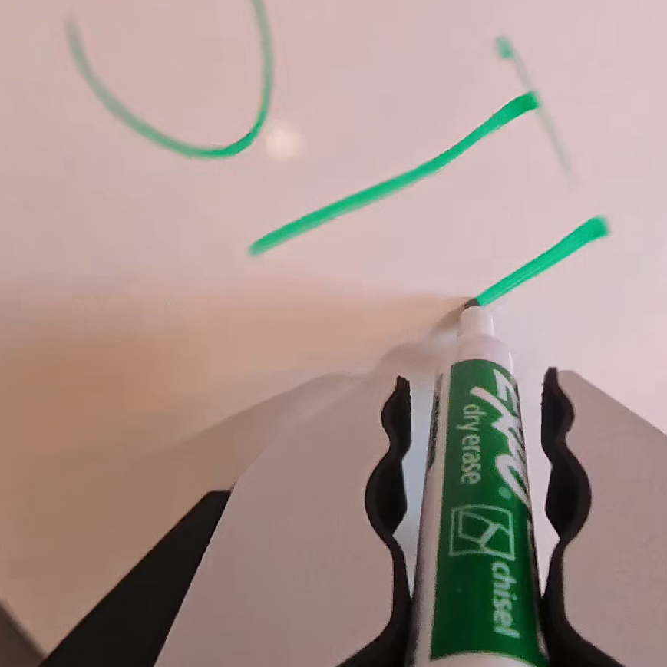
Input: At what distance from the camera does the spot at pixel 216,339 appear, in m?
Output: 0.17 m.
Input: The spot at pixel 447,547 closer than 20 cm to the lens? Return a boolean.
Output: True
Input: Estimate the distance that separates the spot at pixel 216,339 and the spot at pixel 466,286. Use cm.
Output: 6 cm.
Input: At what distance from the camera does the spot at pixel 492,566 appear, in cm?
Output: 7 cm.
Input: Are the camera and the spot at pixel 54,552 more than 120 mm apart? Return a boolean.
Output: True
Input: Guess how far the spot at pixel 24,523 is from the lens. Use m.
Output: 0.18 m.
